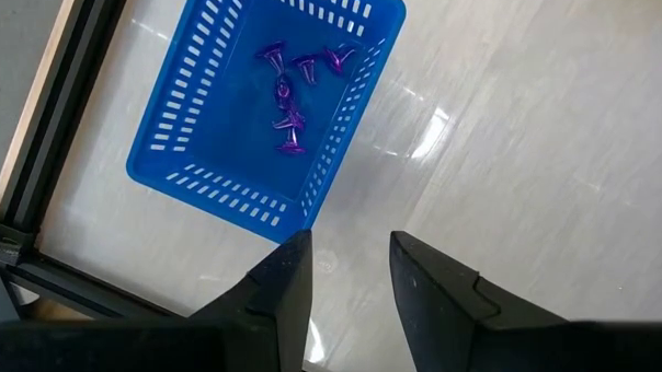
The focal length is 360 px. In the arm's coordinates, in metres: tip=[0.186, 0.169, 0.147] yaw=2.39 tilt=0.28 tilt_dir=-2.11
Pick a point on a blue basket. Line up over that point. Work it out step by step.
Blue basket: pixel (205, 158)
Going straight down, the gripper lands at: (347, 194)
Gap right in the picture ≈ -0.102 m
Gap up in the picture ≈ 0.027 m
Picture right, in the arm's axes = (cos(yaw), sin(yaw)) = (cos(2.39), sin(2.39)) = (-0.731, 0.683)
Picture up, in the arm's axes = (-sin(yaw), cos(yaw)) = (-0.683, -0.731)
Move = gap right × picture right + gap up × picture up = -0.102 × (-0.731, 0.683) + 0.027 × (-0.683, -0.731) = (0.056, -0.089) m
Target = tip + move = (0.186, 0.169) + (0.056, -0.089) = (0.242, 0.080) m
Distance to move = √(0.056² + (-0.089)²) = 0.105 m
Lined up to begin with (within 0.02 m)? 0.105 ≥ 0.02, so no
